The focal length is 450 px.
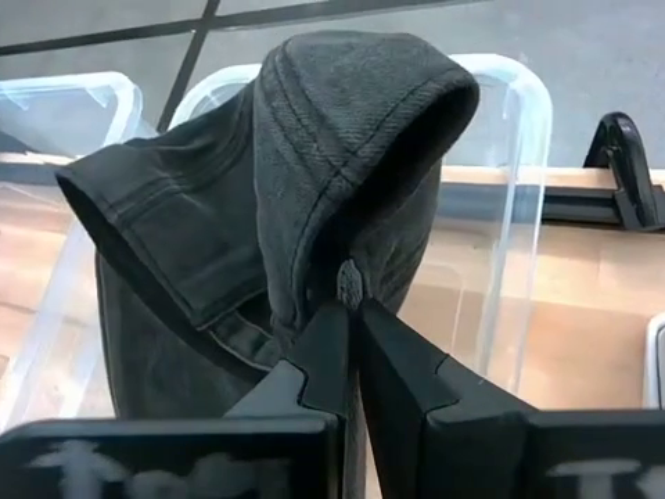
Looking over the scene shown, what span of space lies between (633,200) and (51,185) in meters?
0.554

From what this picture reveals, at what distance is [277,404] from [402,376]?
0.066 feet

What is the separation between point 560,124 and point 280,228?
128.0 centimetres

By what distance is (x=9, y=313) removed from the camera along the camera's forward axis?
17.94 inches

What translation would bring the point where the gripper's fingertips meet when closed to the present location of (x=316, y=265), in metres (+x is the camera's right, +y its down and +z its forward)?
(-0.011, -0.014, 0.009)

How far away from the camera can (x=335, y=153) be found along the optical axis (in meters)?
0.105

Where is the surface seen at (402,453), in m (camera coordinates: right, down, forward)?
(0.011, 0.032, 0.071)

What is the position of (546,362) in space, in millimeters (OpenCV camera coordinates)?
(123, 65, 262)

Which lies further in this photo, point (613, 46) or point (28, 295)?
point (613, 46)

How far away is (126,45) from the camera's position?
1.960m

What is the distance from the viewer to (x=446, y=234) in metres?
0.299

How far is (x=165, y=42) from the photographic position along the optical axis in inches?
73.83

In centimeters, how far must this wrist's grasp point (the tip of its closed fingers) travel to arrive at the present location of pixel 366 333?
2.0

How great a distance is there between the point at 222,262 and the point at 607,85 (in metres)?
1.356

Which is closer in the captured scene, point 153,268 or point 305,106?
point 305,106

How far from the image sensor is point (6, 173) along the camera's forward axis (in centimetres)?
54.1

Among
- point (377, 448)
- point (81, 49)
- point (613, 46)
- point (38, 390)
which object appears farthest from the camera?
point (81, 49)

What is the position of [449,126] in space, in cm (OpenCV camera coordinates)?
(3.1, -3.2, 11.9)

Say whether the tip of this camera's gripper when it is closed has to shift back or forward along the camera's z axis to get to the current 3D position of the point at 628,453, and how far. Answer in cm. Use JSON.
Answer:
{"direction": "back", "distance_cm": 7.4}

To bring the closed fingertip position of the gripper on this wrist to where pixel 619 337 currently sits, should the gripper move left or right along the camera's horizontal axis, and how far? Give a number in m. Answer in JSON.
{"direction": "right", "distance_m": 0.153}

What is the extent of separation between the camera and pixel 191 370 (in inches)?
6.04

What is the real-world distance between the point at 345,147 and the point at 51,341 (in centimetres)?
20.3

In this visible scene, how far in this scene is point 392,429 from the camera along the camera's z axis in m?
0.075

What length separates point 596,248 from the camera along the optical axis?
275 millimetres

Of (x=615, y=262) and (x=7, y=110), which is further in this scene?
(x=7, y=110)

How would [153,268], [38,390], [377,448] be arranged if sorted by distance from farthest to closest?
1. [38,390]
2. [153,268]
3. [377,448]

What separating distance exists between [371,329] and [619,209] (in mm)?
244
